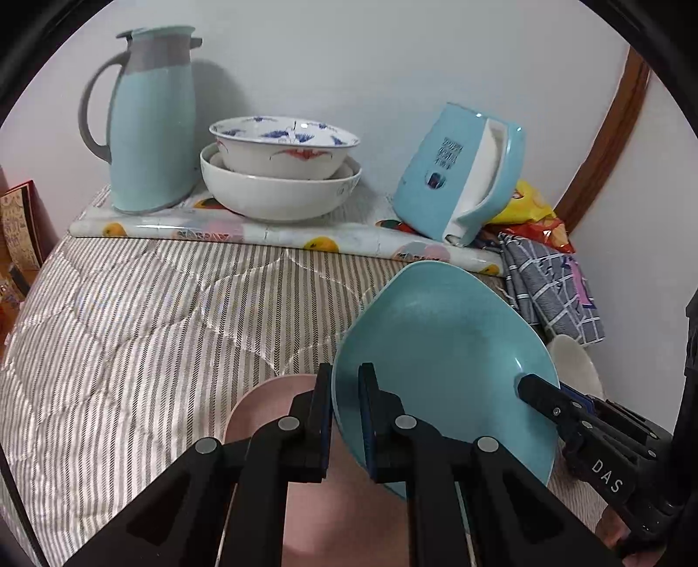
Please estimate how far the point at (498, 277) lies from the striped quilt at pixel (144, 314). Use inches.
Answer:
Approximately 17.7 in.
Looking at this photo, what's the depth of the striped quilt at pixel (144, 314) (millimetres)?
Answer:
Approximately 187 mm.
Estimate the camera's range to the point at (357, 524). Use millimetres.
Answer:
Approximately 134 mm.
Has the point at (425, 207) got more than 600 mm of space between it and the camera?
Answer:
No.
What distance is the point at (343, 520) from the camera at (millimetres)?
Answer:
Approximately 135 mm.
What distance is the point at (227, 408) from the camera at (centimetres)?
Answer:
Approximately 16.7 cm.
